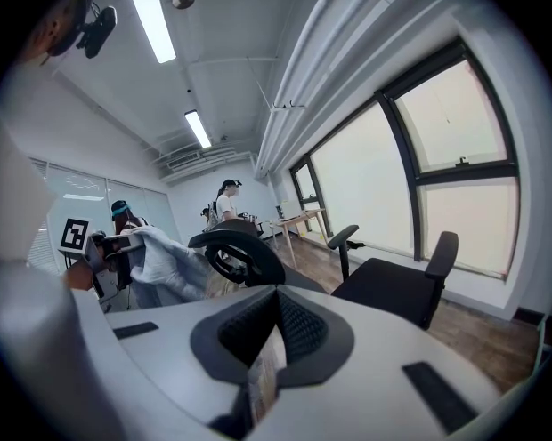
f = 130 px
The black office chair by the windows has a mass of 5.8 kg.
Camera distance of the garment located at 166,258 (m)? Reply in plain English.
Somewhere near 0.20 m.

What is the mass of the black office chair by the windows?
5.8 kg

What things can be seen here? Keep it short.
Black chairs, windows, ceiling lights, pipes, a table, a draped garment, a black-and-white marker, people

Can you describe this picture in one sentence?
A wide, round-edged view of an office-like room shows black chairs, large windows along one side, a light table and a few people in the background.

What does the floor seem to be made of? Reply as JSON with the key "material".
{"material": "wood or wood-look planks"}

